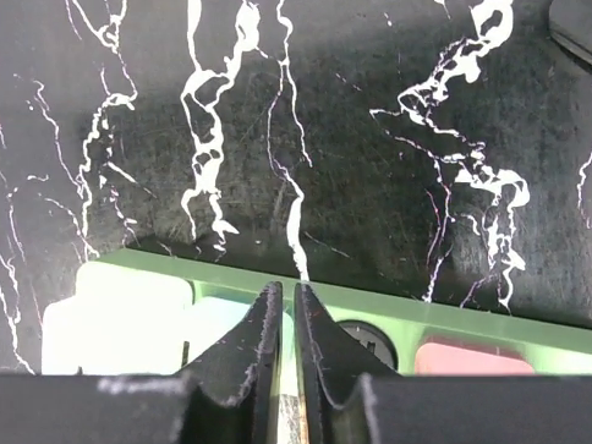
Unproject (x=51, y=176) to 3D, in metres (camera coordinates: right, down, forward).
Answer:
(-0.133, -0.025, 0.259)

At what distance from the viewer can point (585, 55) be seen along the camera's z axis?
0.192 metres

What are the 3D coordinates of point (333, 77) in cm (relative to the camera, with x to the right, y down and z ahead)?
(1.7, -6.5, 21.7)

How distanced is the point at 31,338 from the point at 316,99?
8.49 inches

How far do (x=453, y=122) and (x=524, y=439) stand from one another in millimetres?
193

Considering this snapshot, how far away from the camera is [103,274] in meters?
0.228

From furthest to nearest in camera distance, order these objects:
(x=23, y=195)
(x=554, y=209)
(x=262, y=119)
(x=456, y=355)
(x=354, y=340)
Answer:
(x=23, y=195) → (x=262, y=119) → (x=554, y=209) → (x=456, y=355) → (x=354, y=340)

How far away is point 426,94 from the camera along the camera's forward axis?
20.9cm

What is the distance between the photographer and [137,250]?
0.253 metres

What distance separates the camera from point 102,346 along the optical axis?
6.54 inches

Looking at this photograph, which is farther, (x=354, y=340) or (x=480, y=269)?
(x=480, y=269)

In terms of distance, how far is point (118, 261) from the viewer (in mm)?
235

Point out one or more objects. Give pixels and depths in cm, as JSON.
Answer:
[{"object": "mint adapter", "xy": [116, 319], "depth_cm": 16.6}]

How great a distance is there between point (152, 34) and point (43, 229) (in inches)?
4.84

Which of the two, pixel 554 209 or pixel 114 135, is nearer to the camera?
pixel 554 209

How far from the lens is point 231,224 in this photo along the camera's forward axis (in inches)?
9.38

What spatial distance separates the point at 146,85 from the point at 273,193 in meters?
0.084

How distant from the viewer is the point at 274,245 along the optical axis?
0.235 m
